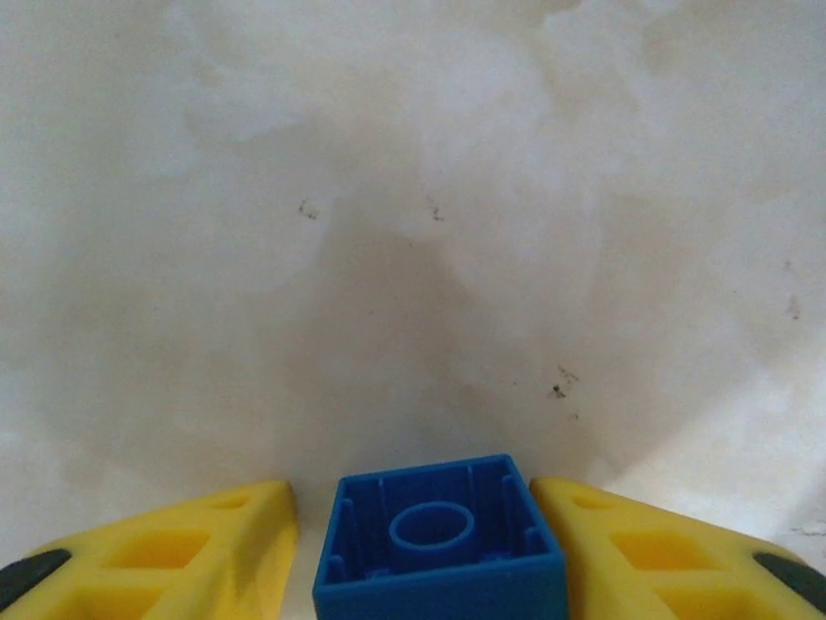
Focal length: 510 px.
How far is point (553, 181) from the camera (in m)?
0.086
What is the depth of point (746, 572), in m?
0.060
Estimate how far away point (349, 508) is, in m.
0.080
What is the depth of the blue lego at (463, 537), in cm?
7.0
